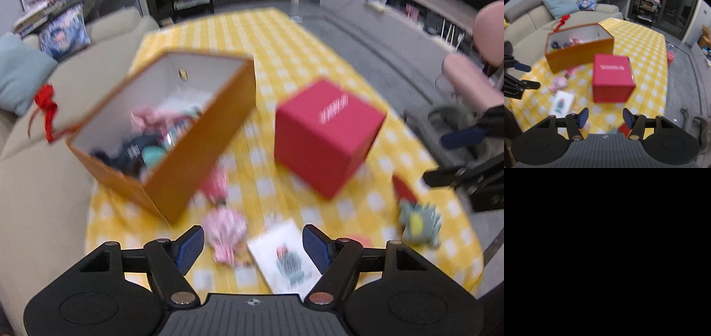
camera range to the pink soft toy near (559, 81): 0.327 m
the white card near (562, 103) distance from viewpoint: 0.293 m
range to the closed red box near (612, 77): 0.247 m
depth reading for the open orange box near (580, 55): 0.367 m
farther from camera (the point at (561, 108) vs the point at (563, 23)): the point at (563, 23)
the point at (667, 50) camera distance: 0.932 m
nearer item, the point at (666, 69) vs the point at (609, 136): the point at (609, 136)
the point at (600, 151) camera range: 0.046 m
